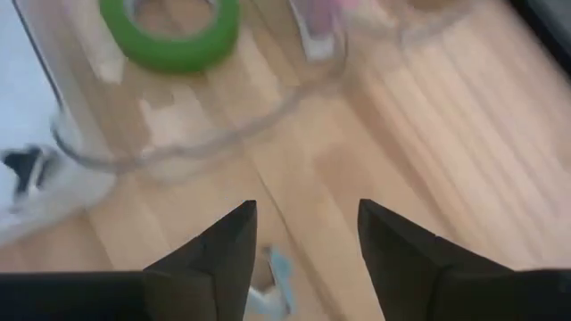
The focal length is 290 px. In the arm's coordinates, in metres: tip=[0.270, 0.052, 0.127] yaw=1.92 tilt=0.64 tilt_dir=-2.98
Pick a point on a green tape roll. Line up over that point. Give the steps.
Green tape roll: at (181, 54)
Going straight down, the gripper lands at: (272, 228)
Gap right in the picture ≈ -0.084 m
Gap up in the picture ≈ 0.144 m
Picture right, in the arm's axes = (cos(yaw), sin(yaw)) = (cos(1.92), sin(1.92)) = (-0.342, 0.940)
Picture up, in the arm's axes = (-sin(yaw), cos(yaw)) = (-0.940, -0.342)
Move = gap right × picture right + gap up × picture up = -0.084 × (-0.342, 0.940) + 0.144 × (-0.940, -0.342) = (-0.107, -0.128) m
New position = tip + move = (0.270, 0.052) + (-0.107, -0.128) = (0.163, -0.076) m
Length of the move = √((-0.107)² + (-0.128)²) = 0.167 m
Lined up to begin with (within 0.02 m)? 0.167 ≥ 0.02, so no
